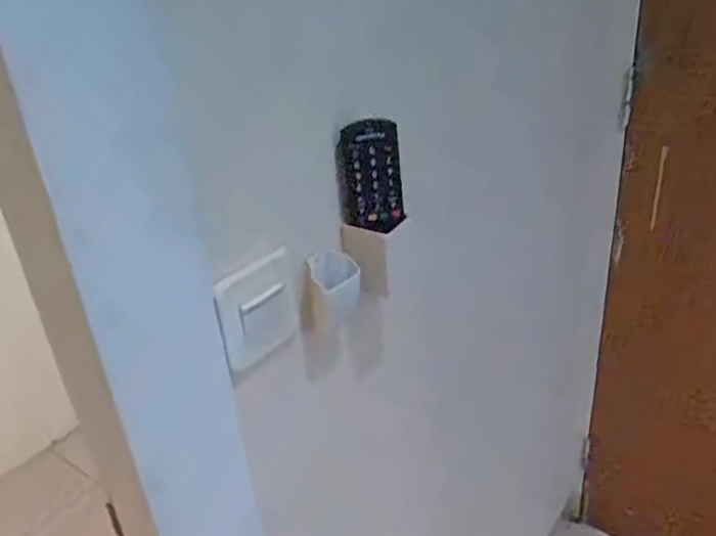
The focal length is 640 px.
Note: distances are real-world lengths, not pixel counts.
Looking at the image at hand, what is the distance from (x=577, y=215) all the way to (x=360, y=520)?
0.425 meters

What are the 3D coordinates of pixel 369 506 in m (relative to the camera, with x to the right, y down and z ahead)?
(0.012, 0.240, 0.639)

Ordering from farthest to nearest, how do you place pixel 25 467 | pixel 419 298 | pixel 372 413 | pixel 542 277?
pixel 25 467 → pixel 372 413 → pixel 419 298 → pixel 542 277

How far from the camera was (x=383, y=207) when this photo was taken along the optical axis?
1.915 feet

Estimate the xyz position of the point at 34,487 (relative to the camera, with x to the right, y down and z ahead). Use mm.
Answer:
(-1029, 697, 2019)

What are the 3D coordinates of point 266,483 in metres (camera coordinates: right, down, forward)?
(-0.096, 0.225, 0.663)

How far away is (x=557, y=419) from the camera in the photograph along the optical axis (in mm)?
530

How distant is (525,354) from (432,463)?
0.171 meters

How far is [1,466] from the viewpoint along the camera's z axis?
6.874 ft

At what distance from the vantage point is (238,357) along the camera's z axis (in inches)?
19.52

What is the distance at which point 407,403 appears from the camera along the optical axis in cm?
59.1

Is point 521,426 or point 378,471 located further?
point 378,471

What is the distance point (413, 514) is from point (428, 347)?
7.52 inches

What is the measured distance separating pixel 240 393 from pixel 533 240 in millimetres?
358

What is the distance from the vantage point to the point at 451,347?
535 mm

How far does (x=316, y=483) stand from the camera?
2.134ft

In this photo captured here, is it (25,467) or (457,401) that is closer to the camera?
(457,401)

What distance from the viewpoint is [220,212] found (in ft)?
1.902

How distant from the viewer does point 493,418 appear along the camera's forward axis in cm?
55.9

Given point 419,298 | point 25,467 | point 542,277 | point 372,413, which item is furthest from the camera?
point 25,467

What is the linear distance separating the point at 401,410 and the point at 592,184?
341 mm

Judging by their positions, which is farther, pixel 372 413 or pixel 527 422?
pixel 372 413

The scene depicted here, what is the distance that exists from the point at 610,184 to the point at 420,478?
0.395 m
